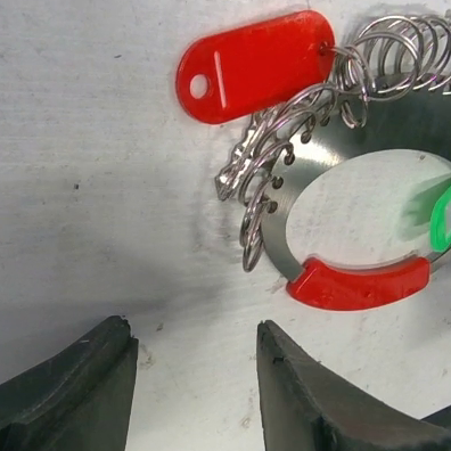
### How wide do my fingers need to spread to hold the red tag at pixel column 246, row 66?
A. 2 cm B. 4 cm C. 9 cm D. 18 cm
A.

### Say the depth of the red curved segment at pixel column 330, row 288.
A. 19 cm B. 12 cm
A.

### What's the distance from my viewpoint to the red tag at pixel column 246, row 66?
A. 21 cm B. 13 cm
B.

